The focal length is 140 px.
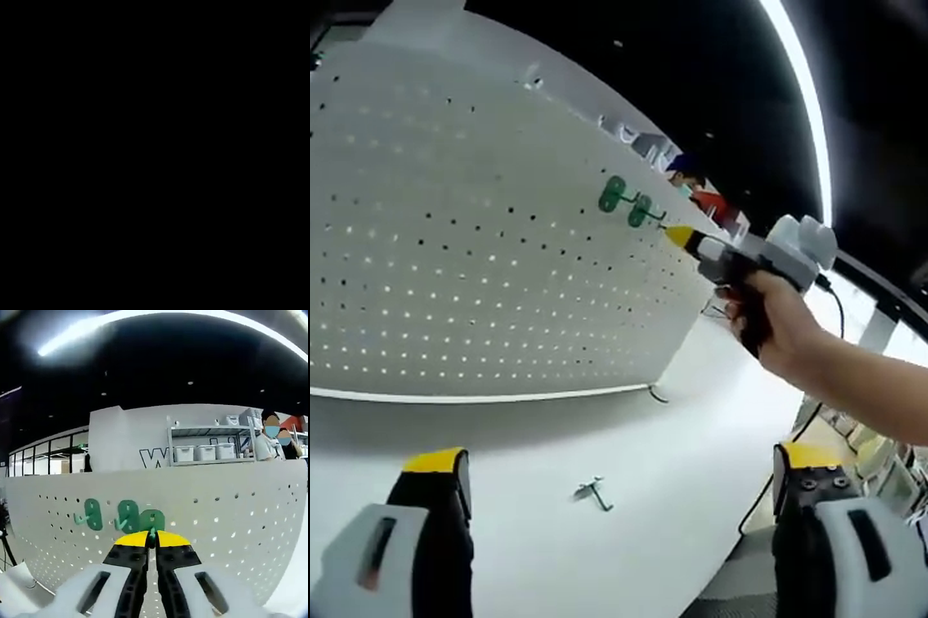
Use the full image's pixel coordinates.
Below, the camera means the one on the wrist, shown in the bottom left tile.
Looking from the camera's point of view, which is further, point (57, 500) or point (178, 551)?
point (57, 500)

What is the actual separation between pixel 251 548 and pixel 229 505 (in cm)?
8.7

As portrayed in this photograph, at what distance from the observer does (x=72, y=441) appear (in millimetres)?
3480

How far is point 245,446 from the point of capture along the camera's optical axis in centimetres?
244.6

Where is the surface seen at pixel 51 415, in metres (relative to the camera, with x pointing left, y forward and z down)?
(2.602, 2.550, -1.258)

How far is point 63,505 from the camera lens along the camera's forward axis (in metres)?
0.17

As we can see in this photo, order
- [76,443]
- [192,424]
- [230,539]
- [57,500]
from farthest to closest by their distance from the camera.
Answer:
[76,443], [192,424], [57,500], [230,539]

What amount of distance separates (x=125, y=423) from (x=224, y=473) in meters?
2.80

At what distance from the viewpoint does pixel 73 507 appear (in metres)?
0.16

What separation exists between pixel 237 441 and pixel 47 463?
5569 mm

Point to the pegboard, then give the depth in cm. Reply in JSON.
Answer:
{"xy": [226, 514], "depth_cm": 13.5}

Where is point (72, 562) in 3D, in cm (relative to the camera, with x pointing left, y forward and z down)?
(14.4, 16.0, 17.6)

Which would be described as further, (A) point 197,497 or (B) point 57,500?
(B) point 57,500

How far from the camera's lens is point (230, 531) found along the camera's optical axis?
0.435ft

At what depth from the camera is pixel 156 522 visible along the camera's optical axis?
13.1 centimetres

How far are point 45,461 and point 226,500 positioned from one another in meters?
5.23

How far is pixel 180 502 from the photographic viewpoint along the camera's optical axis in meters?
0.14

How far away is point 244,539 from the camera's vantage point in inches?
5.06
